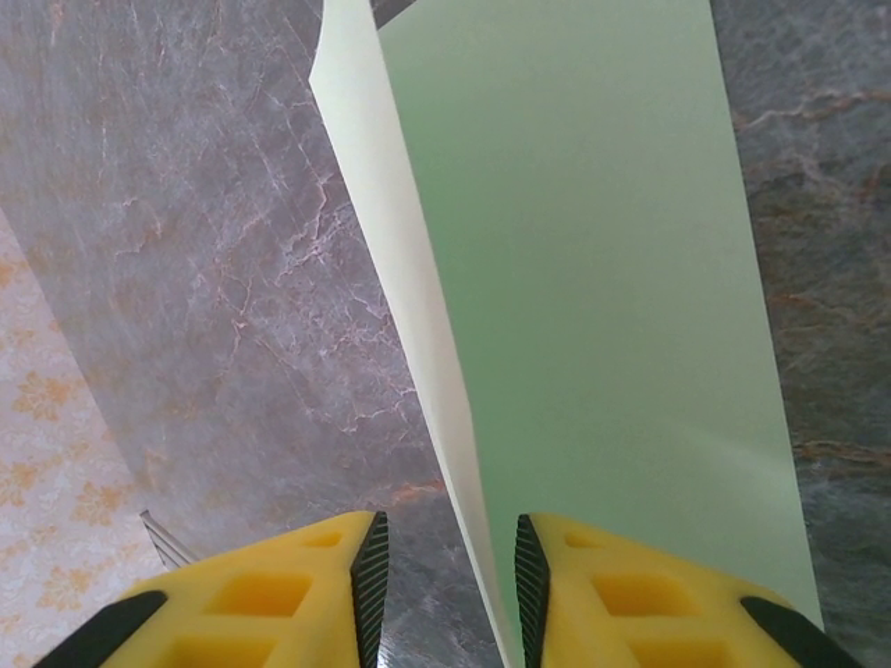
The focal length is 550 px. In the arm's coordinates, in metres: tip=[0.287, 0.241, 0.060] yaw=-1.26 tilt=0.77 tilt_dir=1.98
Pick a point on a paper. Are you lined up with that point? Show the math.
Paper: pixel (592, 368)
Going straight down, the gripper lands at: (586, 419)
Error right in the image ≈ -0.001 m
Error up in the image ≈ 0.013 m
Image right, in the arm's axes = (cos(yaw), sin(yaw)) = (cos(-1.26), sin(-1.26)) = (0.306, -0.952)
Image up, in the arm's axes = (-sin(yaw), cos(yaw)) = (0.952, 0.306)
Move = error right × image right + error up × image up = -0.001 × (0.306, -0.952) + 0.013 × (0.952, 0.306) = (0.012, 0.005) m
New position = tip + move = (0.287, 0.241) + (0.012, 0.005) = (0.299, 0.246) m
Length of the move = √(0.012² + 0.005²) = 0.013 m
Lined up (within 0.02 m)? 0.013 < 0.02, so yes
